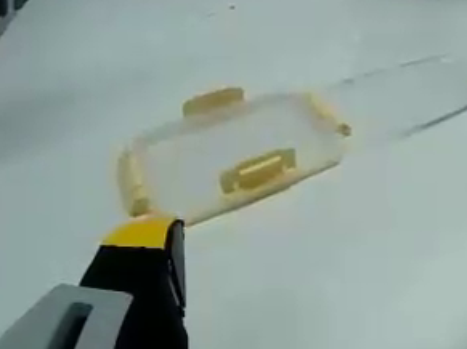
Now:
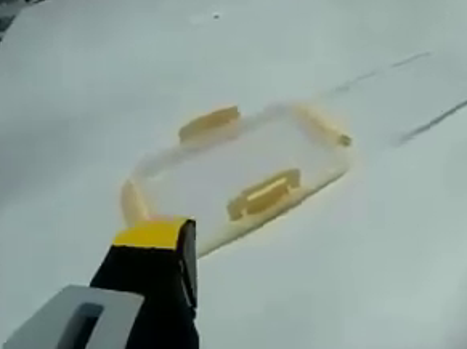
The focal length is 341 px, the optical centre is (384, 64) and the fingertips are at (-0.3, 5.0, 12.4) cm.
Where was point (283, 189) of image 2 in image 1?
[277, 168]
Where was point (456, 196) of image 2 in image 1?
[454, 192]
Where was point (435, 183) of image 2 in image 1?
[434, 178]
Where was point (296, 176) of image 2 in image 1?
[291, 156]
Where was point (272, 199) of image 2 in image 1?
[265, 176]
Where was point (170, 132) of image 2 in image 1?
[174, 105]
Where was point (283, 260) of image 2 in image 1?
[271, 236]
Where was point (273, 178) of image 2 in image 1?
[268, 155]
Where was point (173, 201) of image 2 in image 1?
[168, 171]
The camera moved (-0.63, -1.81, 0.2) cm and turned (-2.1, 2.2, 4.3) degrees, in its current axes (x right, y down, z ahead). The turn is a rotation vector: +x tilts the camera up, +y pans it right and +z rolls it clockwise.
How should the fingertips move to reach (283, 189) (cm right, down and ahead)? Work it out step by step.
Match in image 1: (277, 168)
Lens distortion: too large to triangulate
Depth ≈ 22.9 cm
Right of the camera ≈ -7.4 cm
Down from the camera ≈ 9.1 cm
Offset = (right, down, depth) - fingertips = (-7.4, 9.1, 22.9) - (-0.3, 5.0, 12.4) = (-7.1, 4.1, 10.5) cm
Would the fingertips close on that exact spot? no
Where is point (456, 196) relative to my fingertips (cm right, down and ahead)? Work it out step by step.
Match in image 1: (454, 192)
Lens distortion: large, but it mostly cancels out here
Corrected for the turn = (454, 192) rotated by (2.1, -2.2, -4.3) degrees = (448, 172)
Parallax in y = 172 - 196 = -24 px
Pixels from centre = 172 - 64 = 108 px
Depth = (focal length · move down - pixels from centre · move ahead) / parallax = (341 · (-1.81) - 108 · 0.2) / (-24) = (-617.21 - 21.6) / (-24) = -638.81 / (-24) = 26.6 cm
Right of the camera ≈ 6.0 cm
Down from the camera ≈ 11.0 cm
Offset = (right, down, depth) - fingertips = (6.0, 11.0, 26.6) - (-0.3, 5.0, 12.4) = (6.3, 6.0, 14.2) cm
Would the fingertips close on that exact spot? no
